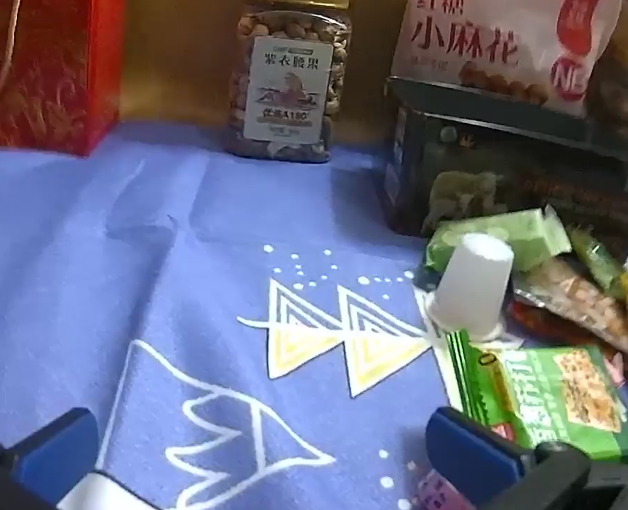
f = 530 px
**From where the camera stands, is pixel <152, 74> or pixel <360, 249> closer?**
pixel <360, 249>

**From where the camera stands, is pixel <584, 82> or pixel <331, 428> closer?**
pixel <331, 428>

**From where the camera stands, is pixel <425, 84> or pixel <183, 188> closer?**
pixel <183, 188>

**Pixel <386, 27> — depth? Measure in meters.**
0.485

